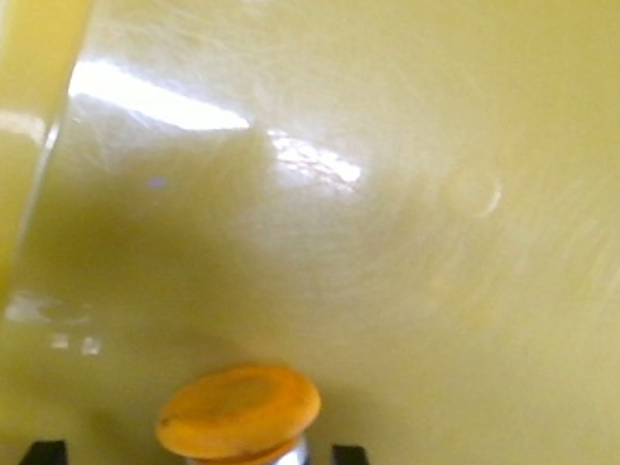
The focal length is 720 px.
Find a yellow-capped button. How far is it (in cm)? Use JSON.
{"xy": [235, 417], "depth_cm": 16.3}
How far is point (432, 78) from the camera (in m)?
0.184
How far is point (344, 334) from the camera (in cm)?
18.9
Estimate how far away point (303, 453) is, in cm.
16.6
